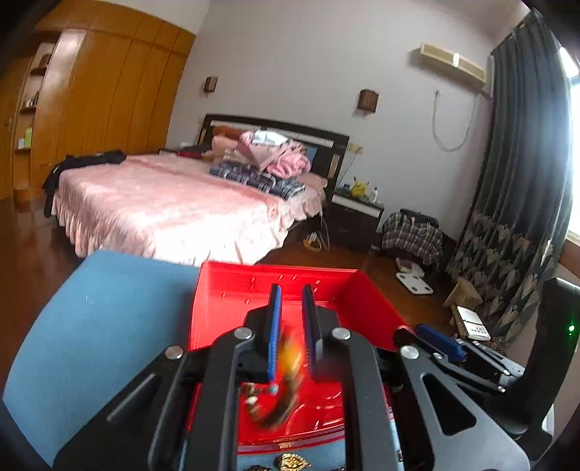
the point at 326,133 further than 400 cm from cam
Nope
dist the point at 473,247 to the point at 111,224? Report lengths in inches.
93.0 in
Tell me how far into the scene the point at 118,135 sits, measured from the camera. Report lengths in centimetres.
210.9 cm
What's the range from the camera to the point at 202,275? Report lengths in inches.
10.1 in
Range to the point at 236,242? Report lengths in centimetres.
88.3 cm
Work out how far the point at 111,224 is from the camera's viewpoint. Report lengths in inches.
21.5 in
